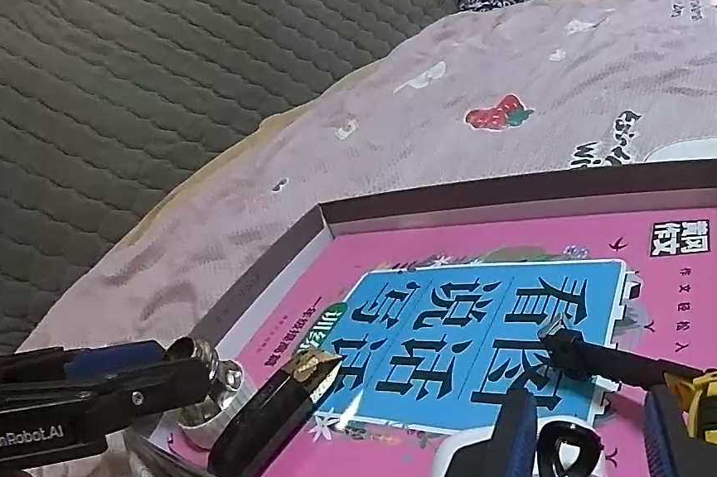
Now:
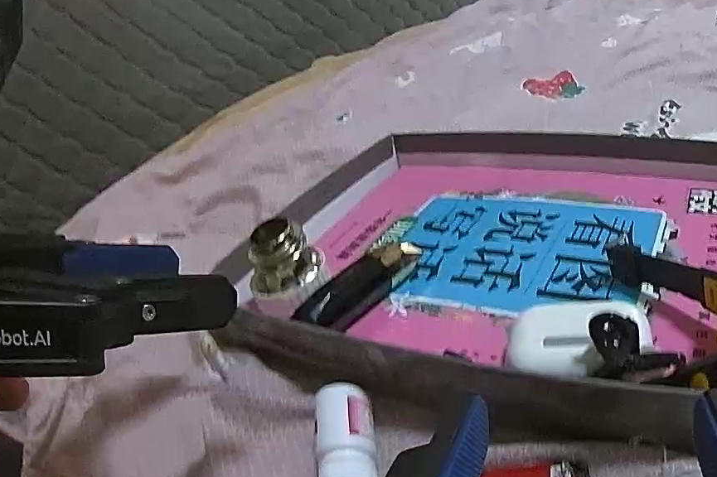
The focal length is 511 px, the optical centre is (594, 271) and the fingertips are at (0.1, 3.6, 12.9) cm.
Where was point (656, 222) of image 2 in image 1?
[613, 277]
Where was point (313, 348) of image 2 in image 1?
out of view
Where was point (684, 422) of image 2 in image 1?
out of view
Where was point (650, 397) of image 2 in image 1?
out of view
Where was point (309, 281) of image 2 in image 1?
[228, 406]
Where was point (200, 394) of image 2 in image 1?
out of view
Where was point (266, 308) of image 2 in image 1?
[187, 444]
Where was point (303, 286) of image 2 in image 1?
[223, 412]
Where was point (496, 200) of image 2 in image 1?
[429, 271]
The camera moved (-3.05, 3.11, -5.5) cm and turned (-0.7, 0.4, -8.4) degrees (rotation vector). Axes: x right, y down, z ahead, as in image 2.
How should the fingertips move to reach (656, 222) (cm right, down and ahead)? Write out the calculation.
In image 1: (613, 277)
Lens distortion: small
Without the rotation = (613, 277) rotated by (0.7, -0.4, 8.4) degrees = (609, 273)
Parallax in y = 273 − 222 = 51 px
Pixels from centre = 273 − 271 = 2 px
Depth = (focal length × move down − pixels from centre × move ahead) ÷ parallax = (511 × 3.11 − 2 × (-5.5)) ÷ 51 = (1589.21 − (-11)) ÷ 51 = 1600.21 ÷ 51 = 31.4 cm
Right of the camera = (x − centre x) × depth ÷ focal length = (656 − 594) × 31.4 ÷ 511 = 3.8 cm
Down from the camera = (y − centre y) × depth ÷ focal length = (222 − 271) × 31.4 ÷ 511 = -3.0 cm
Offset = (right, down, depth) − fingertips = (3.8, -3.0, 31.4) − (0.1, 3.6, 12.9) = (3.7, -6.6, 18.5) cm
Between the fingers? no
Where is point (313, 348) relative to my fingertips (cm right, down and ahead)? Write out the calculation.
In image 1: out of view, so can't triangulate
Depth by eye ≈ 20.5 cm
Right of the camera ≈ -12.8 cm
Down from the camera ≈ 3.5 cm
Offset = (right, down, depth) − fingertips = (-12.8, 3.5, 20.5) − (0.1, 3.6, 12.9) = (-12.9, -0.1, 7.6) cm
Between the fingers? no
